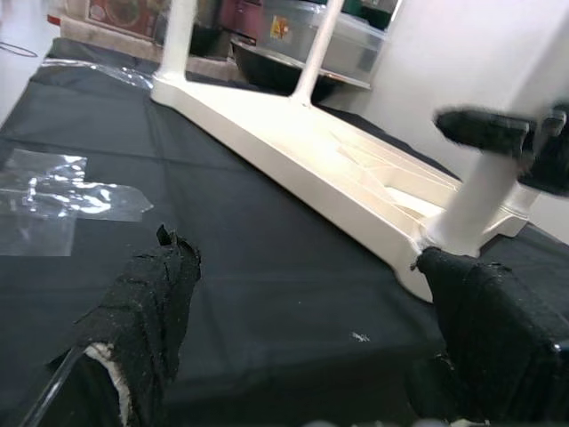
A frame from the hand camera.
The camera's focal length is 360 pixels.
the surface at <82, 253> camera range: 24 centimetres.
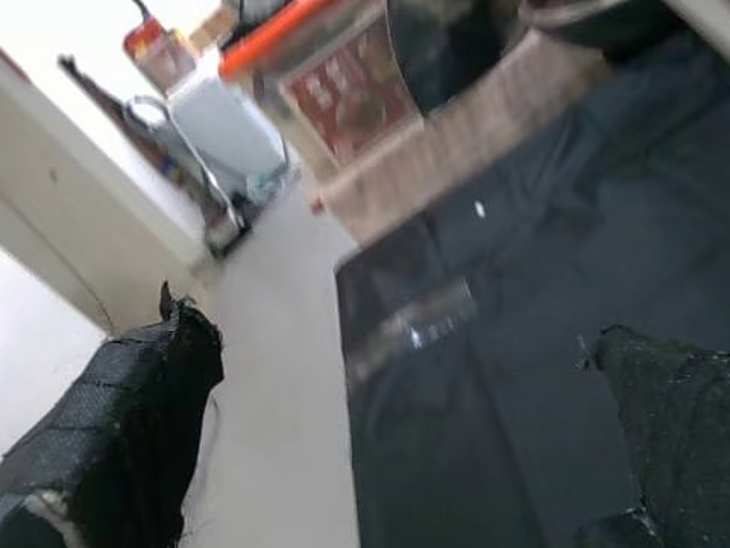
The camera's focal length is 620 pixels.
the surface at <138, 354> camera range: 8 centimetres.
